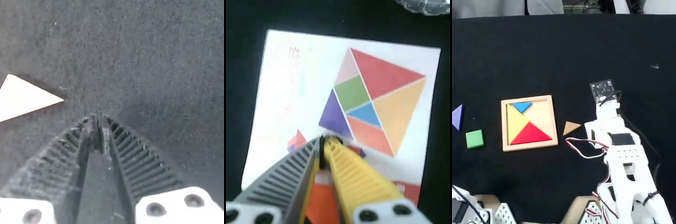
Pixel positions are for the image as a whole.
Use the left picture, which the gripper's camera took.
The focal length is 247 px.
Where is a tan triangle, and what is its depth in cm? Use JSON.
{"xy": [18, 101], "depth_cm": 14.7}
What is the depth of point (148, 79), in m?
0.164
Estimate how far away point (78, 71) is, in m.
0.160
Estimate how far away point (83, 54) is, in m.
0.161
